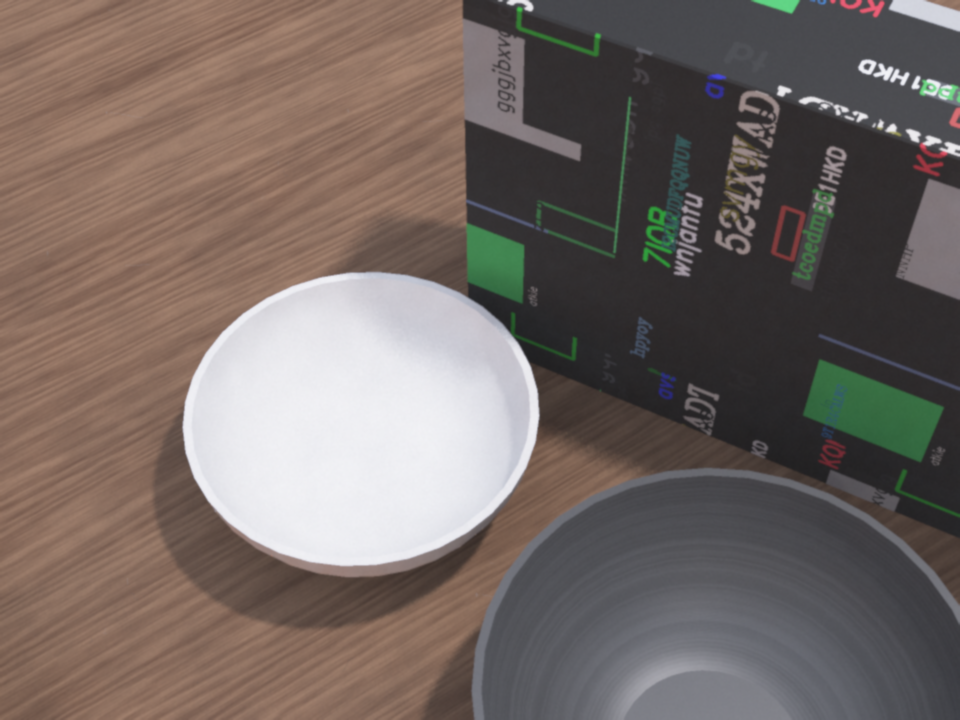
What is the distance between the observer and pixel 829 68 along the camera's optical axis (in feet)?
1.51

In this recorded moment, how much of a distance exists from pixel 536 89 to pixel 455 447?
15.7 cm

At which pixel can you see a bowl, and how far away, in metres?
(361,423), 0.601 metres

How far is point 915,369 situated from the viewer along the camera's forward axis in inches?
20.23

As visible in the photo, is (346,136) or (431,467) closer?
(431,467)

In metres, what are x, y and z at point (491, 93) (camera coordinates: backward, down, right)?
(-0.512, -0.090, 0.004)

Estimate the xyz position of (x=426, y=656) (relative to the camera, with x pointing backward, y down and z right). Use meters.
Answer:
(-0.545, 0.107, -0.019)

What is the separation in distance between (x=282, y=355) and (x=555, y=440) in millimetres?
113

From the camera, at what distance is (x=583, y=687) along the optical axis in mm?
527

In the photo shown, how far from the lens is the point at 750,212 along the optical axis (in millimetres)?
496

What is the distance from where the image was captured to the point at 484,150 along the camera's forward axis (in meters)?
0.54

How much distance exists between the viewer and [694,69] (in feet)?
1.51

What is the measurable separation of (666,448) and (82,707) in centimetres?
24.0

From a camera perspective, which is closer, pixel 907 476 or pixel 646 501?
pixel 646 501

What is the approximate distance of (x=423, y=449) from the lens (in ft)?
1.95

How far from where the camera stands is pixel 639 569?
53.7 centimetres

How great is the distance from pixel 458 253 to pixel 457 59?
12.3cm

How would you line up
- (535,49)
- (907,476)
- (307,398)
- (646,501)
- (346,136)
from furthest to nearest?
(346,136) > (307,398) > (907,476) > (646,501) > (535,49)
